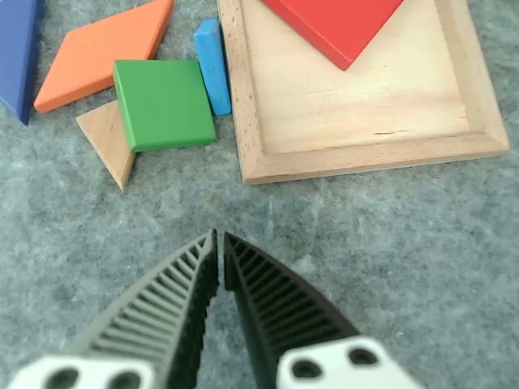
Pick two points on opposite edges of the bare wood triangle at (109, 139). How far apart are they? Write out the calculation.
Physical size: about 3.3 cm
Endpoints: (96, 109), (127, 180)
Size in pixels = sqrt((127 - 96)^2 + (180 - 109)^2) = 77 px
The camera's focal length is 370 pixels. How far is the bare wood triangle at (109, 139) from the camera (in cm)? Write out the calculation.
Distance from the camera = focal length * physical size / size in pixels = 370 * 3.3 / 77 = 15.9 cm
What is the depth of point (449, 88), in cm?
17.7
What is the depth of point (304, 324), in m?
0.088
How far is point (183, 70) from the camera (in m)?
0.156
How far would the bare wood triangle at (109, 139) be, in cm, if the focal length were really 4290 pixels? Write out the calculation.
Distance from the camera = focal length * physical size / size in pixels = 4290 * 3.3 / 77 = 183.9 cm
